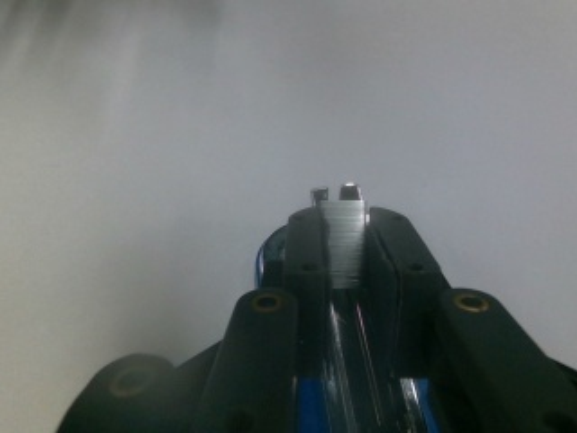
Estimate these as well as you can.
1. I'm trying to figure out how much farther back the spot at pixel x=4, y=27 is than the spot at pixel x=336, y=128. Any idea (m)?
around 0.058 m
2. I'm trying to figure out how much farther back the spot at pixel x=125, y=87 is than the spot at pixel x=67, y=325. Any idea (m)?
around 0.066 m
3. What's the as-the-crow-flies distance from the spot at pixel x=69, y=183 to the spot at pixel x=4, y=27 (m)?
around 0.140 m
4. Tell me how far into the scene the spot at pixel x=80, y=208 sits, measured from the camera. In m, please.
around 0.171 m
5. Would the spot at pixel x=69, y=183 be more than 0.08 m from the camera in this shot? Reply YES or NO.
YES
6. What depth does the camera see the spot at pixel x=446, y=172 at (m)?
around 0.169 m
7. Give an estimate of the distance between the spot at pixel x=336, y=128 and the spot at pixel x=446, y=172. In m, please.
around 0.055 m
8. What's the straight distance from the spot at pixel x=125, y=87 over to the spot at pixel x=80, y=208 (m)?
around 0.076 m
